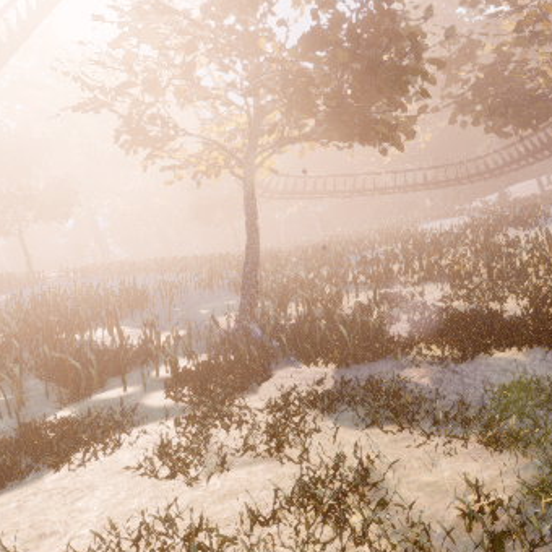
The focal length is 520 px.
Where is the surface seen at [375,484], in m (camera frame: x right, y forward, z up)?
(1.32, 6.78, -2.62)

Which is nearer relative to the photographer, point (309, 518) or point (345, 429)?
point (309, 518)

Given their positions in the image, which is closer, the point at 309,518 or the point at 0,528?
the point at 309,518

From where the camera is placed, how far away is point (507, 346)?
1120cm

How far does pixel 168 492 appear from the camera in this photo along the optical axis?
319 inches

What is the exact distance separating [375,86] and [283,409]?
8.36 metres

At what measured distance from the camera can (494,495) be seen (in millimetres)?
5698

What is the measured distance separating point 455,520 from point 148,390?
889 centimetres

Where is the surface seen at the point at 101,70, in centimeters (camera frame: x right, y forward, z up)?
(-1749, 5339, 2116)

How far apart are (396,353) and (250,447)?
15.5ft

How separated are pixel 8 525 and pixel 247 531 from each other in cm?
395

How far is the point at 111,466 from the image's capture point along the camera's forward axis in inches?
371

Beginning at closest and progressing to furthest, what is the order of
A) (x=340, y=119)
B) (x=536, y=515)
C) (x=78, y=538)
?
(x=536, y=515) < (x=78, y=538) < (x=340, y=119)

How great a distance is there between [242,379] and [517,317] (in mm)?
6930

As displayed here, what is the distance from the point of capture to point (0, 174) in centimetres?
4101

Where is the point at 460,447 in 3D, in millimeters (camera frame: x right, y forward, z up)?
(2666, 7414, -2412)

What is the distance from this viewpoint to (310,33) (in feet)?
43.0

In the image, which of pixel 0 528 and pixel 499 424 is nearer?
pixel 499 424

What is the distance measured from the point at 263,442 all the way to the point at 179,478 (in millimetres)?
1454

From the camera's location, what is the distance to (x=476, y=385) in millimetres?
9528

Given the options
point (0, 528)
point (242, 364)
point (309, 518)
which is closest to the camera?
point (309, 518)

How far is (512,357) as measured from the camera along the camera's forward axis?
10585 mm

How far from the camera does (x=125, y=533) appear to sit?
7267 millimetres
